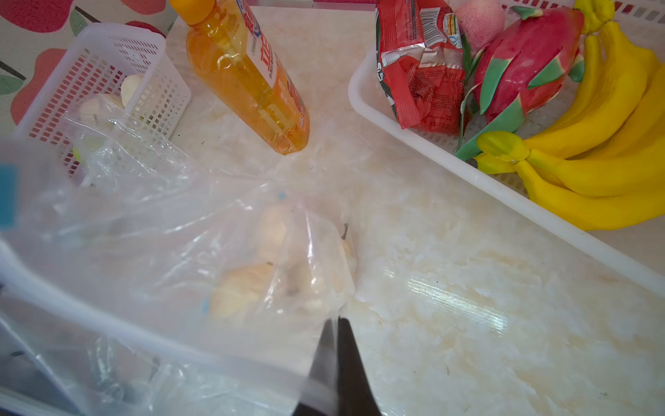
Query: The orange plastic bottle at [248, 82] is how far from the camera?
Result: about 0.259 metres
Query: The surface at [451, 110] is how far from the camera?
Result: about 0.295 metres
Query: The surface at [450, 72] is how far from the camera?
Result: about 0.292 metres
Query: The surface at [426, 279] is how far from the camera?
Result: about 0.301 metres
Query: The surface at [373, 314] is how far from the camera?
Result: about 0.305 metres
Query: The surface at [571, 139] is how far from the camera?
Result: about 0.229 metres
